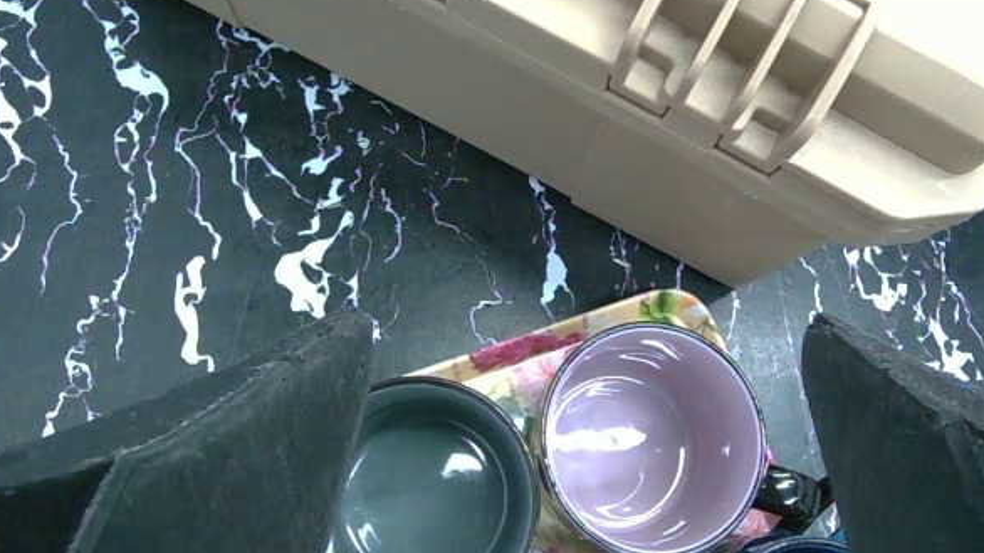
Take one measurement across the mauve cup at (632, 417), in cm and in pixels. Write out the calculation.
Actual size ≈ 8.8 cm
Opposite edges: (578, 348), (724, 536)
Size in the image = √((724 - 578)² + (536 - 348)²) = 238 px
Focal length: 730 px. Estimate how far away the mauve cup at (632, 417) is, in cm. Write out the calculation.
Depth = focal length · actual size / size in the image = 730 · 8.8 / 238 = 27.0 cm
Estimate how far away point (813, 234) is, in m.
0.288
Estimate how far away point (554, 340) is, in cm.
36.4
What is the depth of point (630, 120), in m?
0.239
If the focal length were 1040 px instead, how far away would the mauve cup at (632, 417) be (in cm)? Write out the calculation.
Depth = focal length · actual size / size in the image = 1040 · 8.8 / 238 = 38.5 cm
